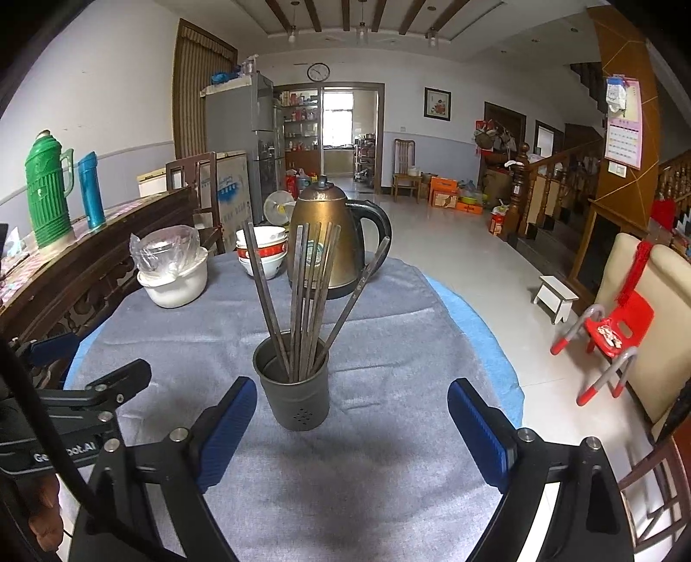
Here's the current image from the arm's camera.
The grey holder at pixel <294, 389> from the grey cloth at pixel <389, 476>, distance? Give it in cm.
14.4
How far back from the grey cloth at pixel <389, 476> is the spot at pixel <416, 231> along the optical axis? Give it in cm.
247.1
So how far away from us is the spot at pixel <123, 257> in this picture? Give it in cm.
51.9
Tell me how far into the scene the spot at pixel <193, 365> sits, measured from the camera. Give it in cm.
36.9
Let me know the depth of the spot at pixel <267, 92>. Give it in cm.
229.5
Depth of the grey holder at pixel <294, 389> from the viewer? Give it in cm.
24.5
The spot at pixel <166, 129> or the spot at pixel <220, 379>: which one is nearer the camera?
spot at pixel <220, 379>
